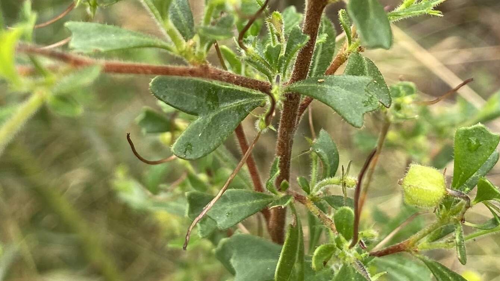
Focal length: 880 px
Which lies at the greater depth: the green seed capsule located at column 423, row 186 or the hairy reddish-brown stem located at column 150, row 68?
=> the green seed capsule
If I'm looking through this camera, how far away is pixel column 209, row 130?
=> 0.143m from the camera.
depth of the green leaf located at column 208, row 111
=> 0.143m, roughly.
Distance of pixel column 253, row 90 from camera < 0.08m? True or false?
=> False
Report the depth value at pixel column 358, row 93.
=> The depth is 0.140m.
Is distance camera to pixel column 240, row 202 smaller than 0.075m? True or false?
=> False
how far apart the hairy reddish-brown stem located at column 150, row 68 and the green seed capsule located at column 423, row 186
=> About 0.053m, straight-line.
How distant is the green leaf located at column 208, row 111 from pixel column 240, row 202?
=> Estimated: 0.022m.
